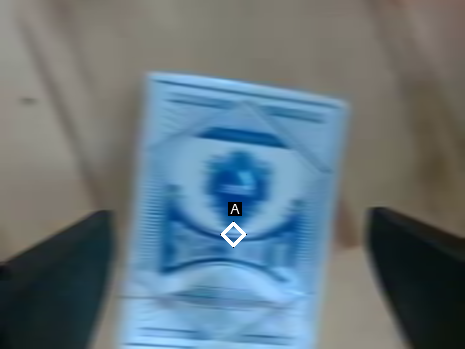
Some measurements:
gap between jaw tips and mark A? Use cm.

2.2 cm

